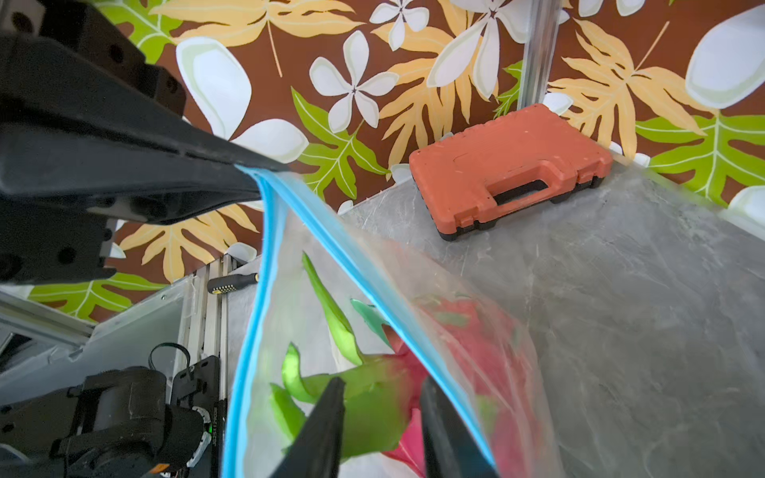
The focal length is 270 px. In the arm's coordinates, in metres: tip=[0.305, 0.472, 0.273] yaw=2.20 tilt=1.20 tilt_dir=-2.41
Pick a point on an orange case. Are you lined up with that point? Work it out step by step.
Orange case: pixel (476, 173)
Going straight down, the gripper lands at: (441, 458)
Error right in the picture ≈ 0.109 m
Error up in the picture ≈ 0.340 m
Picture right, in the arm's axes = (cos(yaw), sin(yaw)) = (cos(2.20), sin(2.20)) = (-0.589, 0.808)
Picture up, in the arm's axes = (-sin(yaw), cos(yaw)) = (-0.808, -0.589)
Move = error right × picture right + error up × picture up = 0.109 × (-0.589, 0.808) + 0.340 × (-0.808, -0.589) = (-0.339, -0.112) m
Target = tip + move = (0.305, 0.472) + (-0.339, -0.112) = (-0.034, 0.360) m
Length of the move = √((-0.339)² + (-0.112)²) = 0.357 m
Lined up (within 0.02 m)? 0.357 ≥ 0.02, so no
